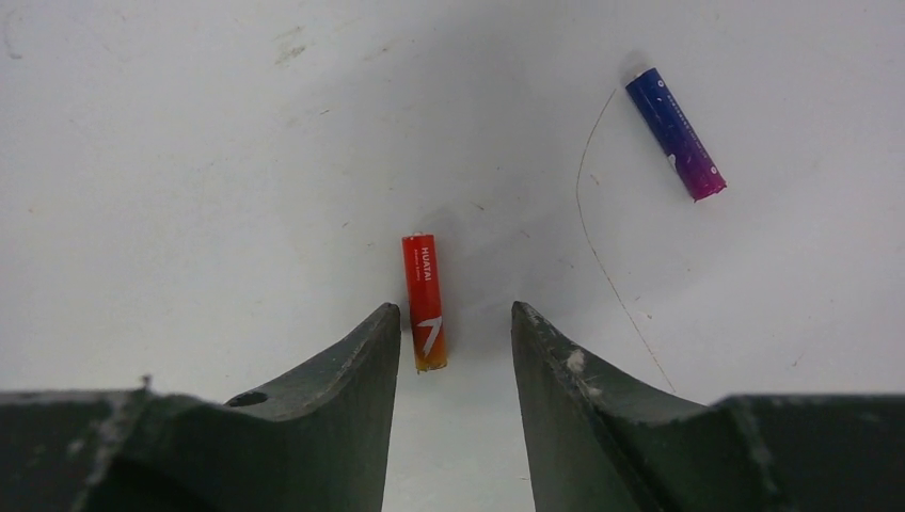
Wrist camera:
Query: Report the longest visible dimension of the blue battery seen at <676, 133>. In millimeters, please. Use a full sentence.
Result: The true length of the blue battery seen at <676, 133>, not its pixel size, is 43mm.
Query: distance from camera to the red-orange battery seen at <424, 302>? In millimeters, please. Use a full sentence.
Result: The red-orange battery seen at <424, 302> lies at roughly 147mm from the camera.
Query: What distance separates the blue battery seen at <676, 133> from the camera? In millimeters, please. Use a full sentence.
Result: The camera is separated from the blue battery seen at <676, 133> by 142mm.
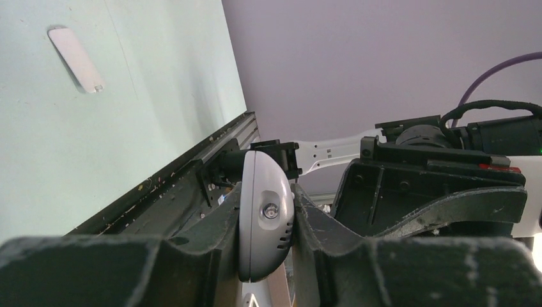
Query: Report the longest visible dimension of the remote control seen at <265, 224>. In millimeters, please. Use a full sentence.
Result: The true length of the remote control seen at <265, 224>, not its pixel size, is 45mm.
Query: distance from camera to the remote control seen at <265, 224>? In millimeters, please. Use a full sentence.
Result: The remote control seen at <265, 224> lies at roughly 96mm from the camera.
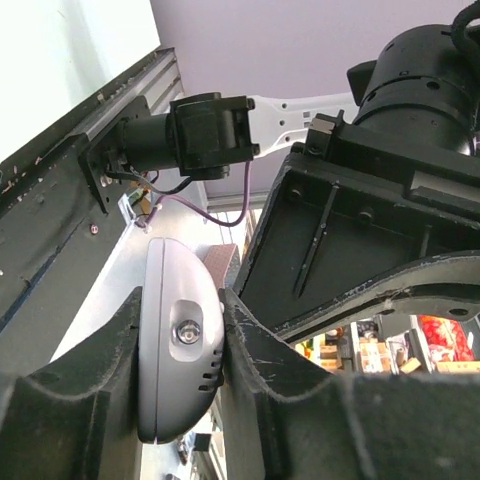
Query: distance from camera to the remote control seen at <177, 350>? In millimeters, please. Use a full sentence.
Result: The remote control seen at <177, 350> lies at roughly 89mm from the camera.
